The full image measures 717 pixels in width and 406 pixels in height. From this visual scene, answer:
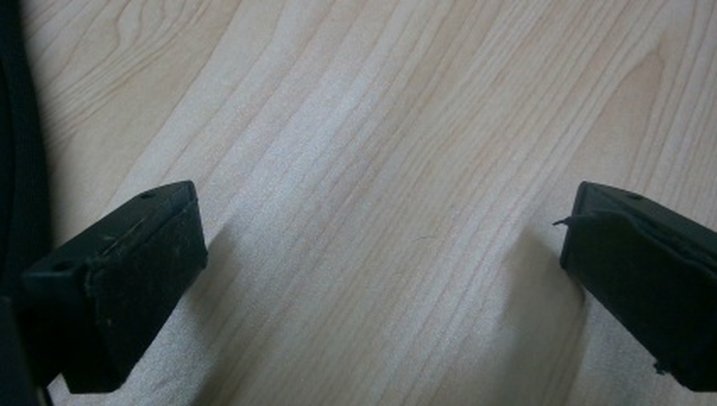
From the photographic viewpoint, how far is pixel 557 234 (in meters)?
0.10

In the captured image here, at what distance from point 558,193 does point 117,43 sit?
5.87 inches

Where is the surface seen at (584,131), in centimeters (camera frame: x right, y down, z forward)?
(6.9, -2.2, 11.2)

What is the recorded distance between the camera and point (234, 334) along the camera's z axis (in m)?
0.09

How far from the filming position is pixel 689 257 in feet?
0.19

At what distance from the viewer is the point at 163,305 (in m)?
0.07

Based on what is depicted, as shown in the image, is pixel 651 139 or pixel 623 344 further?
pixel 651 139

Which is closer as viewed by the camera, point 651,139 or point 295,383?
point 295,383

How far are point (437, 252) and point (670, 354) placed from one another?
49 mm

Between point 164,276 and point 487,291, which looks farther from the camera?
point 487,291

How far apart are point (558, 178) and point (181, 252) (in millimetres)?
101

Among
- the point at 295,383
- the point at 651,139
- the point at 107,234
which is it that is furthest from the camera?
the point at 651,139

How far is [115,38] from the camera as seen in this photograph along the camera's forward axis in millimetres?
124

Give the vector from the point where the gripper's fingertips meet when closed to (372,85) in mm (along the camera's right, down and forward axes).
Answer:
(-5, -40, 6)

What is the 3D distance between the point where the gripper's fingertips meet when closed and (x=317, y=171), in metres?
0.03

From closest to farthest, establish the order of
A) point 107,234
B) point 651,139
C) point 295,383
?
point 107,234 < point 295,383 < point 651,139

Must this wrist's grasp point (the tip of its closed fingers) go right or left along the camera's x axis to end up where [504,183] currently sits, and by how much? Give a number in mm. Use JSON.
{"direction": "right", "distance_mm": 32}

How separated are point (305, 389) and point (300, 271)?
28 millimetres

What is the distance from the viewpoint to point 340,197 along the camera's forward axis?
0.10 m

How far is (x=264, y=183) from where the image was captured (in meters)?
0.10

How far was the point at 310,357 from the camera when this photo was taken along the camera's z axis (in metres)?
0.09

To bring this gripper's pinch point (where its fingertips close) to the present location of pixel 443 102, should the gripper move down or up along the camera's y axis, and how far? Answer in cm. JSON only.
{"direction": "up", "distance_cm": 3.4}

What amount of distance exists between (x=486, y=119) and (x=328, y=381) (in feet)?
0.28

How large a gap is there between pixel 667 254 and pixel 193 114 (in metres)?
0.12

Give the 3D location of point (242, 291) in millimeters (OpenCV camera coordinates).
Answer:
(-29, 22, 93)

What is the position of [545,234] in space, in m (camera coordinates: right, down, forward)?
(0.051, 0.008, 0.099)

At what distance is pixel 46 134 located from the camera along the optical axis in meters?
0.11
